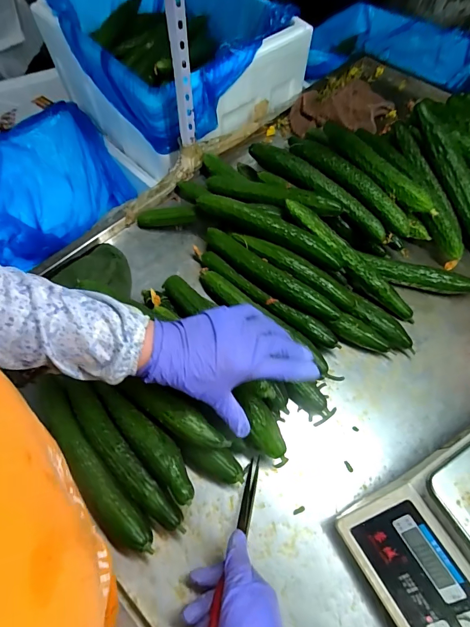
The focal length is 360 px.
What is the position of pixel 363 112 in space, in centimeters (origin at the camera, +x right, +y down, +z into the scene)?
(27.1, -42.5, 76.7)

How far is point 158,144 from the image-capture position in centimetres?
67.1

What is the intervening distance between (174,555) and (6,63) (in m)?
2.70

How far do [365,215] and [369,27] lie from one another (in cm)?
97.6

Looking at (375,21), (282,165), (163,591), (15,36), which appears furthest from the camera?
(15,36)

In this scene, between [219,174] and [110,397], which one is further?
[219,174]

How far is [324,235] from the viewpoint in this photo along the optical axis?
0.54m

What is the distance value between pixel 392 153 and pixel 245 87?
0.31m

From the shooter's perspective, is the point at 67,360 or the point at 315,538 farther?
the point at 315,538

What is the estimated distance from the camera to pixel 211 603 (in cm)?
35.1

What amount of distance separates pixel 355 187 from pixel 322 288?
0.17 m

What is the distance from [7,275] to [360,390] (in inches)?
17.32

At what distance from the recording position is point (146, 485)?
400 mm

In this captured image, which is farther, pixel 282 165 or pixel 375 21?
pixel 375 21

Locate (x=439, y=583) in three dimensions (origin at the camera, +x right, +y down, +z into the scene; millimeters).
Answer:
(192, 254, 341)

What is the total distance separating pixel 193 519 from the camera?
1.375 feet

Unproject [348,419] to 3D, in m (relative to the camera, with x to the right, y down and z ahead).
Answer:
(0.150, 0.140, 0.481)

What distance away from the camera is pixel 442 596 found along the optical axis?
0.34m

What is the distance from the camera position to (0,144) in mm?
848

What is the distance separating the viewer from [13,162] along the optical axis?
0.87m

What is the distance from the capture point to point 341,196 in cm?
55.6

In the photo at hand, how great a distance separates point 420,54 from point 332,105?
0.61 meters

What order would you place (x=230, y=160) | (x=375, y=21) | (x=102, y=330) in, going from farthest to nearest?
(x=375, y=21) → (x=230, y=160) → (x=102, y=330)
